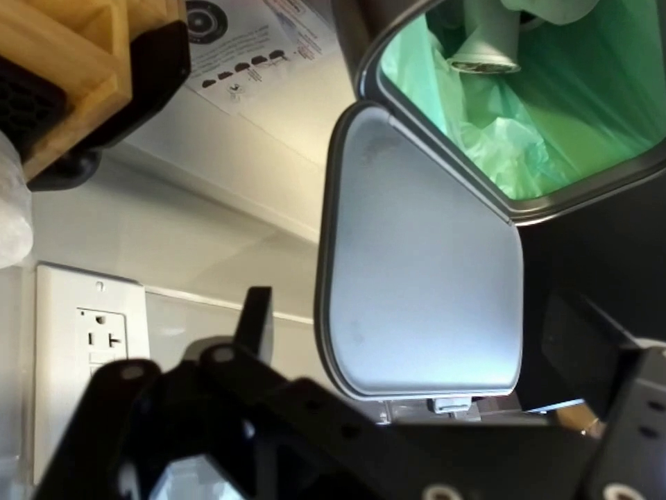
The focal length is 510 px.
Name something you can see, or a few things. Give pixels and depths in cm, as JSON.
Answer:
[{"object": "pale tapered capsule", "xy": [487, 38], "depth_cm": 33.2}, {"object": "thin green plastic liner", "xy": [585, 131], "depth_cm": 34.9}]

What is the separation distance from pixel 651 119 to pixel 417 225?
19.2cm

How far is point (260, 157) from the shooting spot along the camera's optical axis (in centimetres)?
51.7

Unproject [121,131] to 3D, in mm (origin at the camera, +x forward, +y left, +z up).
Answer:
(233, 98, 55)

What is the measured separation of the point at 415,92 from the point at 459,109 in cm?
11.0

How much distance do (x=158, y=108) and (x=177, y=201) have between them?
0.577ft

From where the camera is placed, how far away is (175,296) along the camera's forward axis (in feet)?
1.170

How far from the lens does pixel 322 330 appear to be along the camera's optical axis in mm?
168

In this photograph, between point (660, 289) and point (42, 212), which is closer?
point (42, 212)

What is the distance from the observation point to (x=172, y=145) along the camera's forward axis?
412 mm

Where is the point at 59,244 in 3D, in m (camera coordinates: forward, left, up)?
(0.293, 0.161, 0.003)

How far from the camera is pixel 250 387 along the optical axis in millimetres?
100

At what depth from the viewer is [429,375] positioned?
0.227 metres

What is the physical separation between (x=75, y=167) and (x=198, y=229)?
0.486 ft

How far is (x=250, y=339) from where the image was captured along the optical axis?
12.4cm

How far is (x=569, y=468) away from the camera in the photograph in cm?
8.5

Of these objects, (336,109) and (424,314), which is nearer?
(424,314)

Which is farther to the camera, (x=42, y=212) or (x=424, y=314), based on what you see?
(x=42, y=212)
